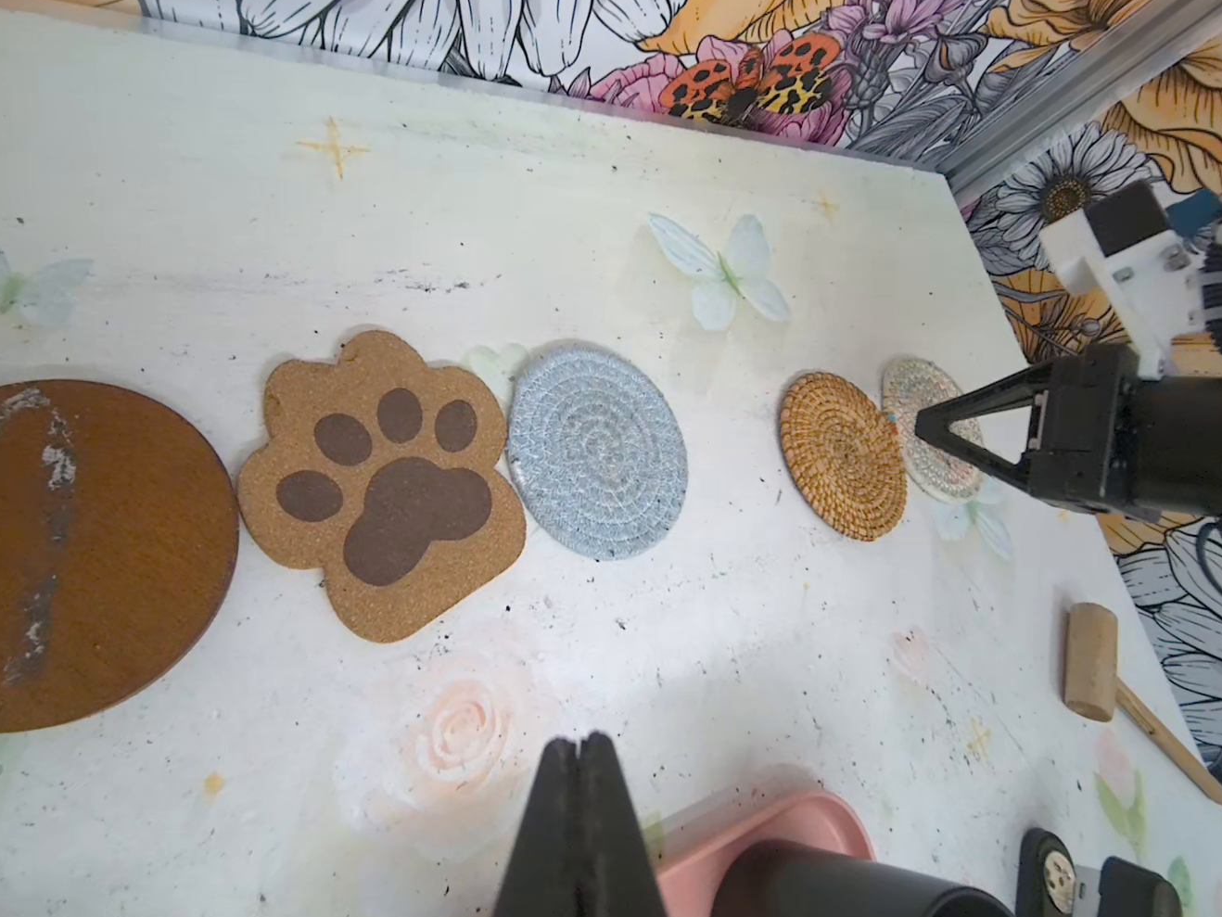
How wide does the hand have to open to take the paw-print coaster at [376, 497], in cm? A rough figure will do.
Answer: About 12 cm.
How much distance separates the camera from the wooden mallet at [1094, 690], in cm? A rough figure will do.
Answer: Its depth is about 42 cm.
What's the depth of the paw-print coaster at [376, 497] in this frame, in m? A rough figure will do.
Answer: Looks like 0.27 m.
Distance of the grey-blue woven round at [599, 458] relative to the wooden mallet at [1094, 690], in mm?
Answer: ~383 mm
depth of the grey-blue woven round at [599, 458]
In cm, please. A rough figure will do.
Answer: The grey-blue woven round at [599, 458] sits about 33 cm away.
